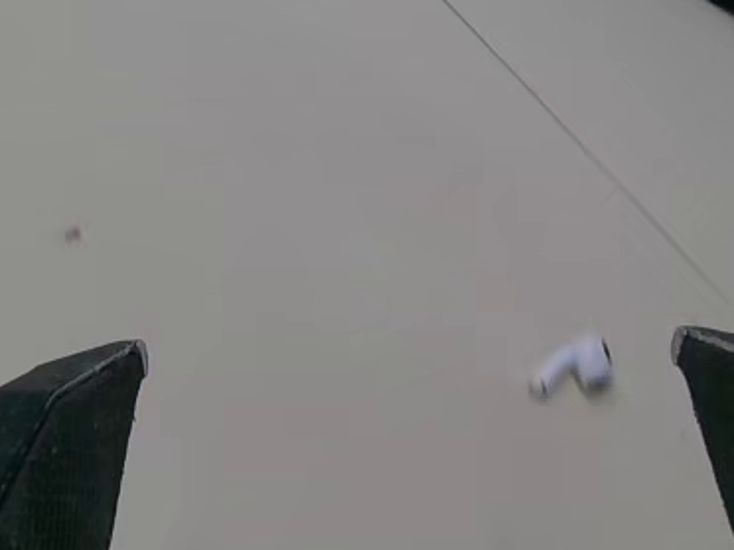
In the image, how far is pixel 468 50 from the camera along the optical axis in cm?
39.9

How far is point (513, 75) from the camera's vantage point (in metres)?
0.392

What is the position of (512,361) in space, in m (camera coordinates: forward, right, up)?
(0.261, 0.049, -0.029)

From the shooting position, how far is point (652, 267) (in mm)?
317

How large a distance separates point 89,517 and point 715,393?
7.4cm

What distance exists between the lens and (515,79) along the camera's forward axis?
38.9 cm

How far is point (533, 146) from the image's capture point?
0.354 meters

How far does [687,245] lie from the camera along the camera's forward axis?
332 millimetres

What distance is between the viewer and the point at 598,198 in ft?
1.116

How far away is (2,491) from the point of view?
0.063 metres

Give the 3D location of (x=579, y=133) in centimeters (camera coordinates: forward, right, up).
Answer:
(37.1, 10.1, 6.8)

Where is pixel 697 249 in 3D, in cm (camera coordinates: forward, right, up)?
(33.2, 14.1, 1.1)

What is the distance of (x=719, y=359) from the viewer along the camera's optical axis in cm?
9.3
